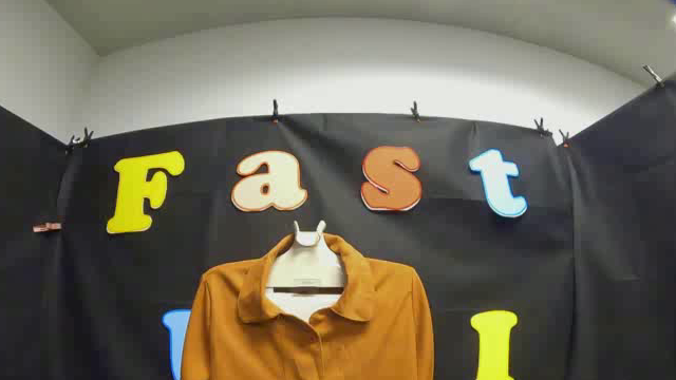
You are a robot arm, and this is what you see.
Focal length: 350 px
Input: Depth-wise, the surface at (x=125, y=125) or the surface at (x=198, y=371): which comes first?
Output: surface at (x=198, y=371)
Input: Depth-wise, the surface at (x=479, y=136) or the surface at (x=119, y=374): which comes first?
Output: surface at (x=119, y=374)
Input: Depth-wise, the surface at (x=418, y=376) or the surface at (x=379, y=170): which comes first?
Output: surface at (x=418, y=376)
